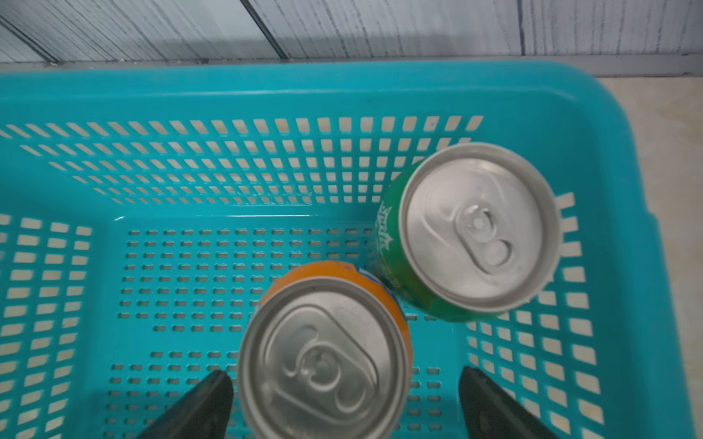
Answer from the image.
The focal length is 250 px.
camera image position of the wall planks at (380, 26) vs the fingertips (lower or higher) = higher
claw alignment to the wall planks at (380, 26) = right by 2.5 centimeters, then up by 13.9 centimeters
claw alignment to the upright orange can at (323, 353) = left by 0.8 centimeters, then up by 2.0 centimeters
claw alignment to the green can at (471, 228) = right by 4.2 centimeters, then up by 5.2 centimeters
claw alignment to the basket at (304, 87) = left by 2.1 centimeters, then up by 9.4 centimeters
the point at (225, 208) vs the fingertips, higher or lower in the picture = higher
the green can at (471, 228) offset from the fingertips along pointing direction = 1.4 centimeters
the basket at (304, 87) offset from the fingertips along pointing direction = 6.6 centimeters
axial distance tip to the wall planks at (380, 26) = 18.6 centimeters
